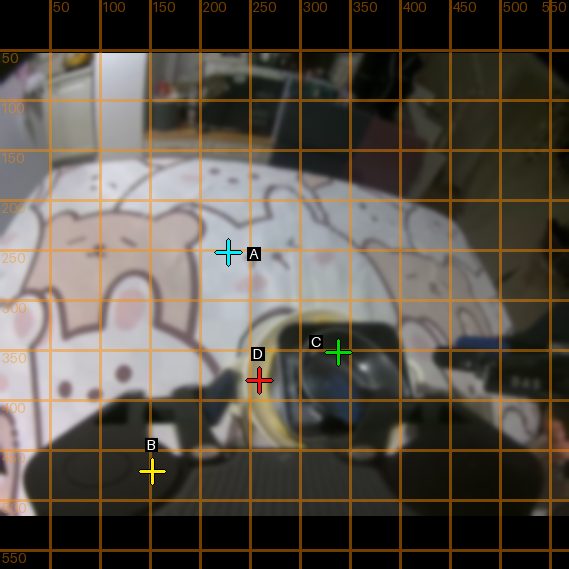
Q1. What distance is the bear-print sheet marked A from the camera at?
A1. 393 millimeters

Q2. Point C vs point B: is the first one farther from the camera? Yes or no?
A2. yes

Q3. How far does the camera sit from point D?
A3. 244 millimeters

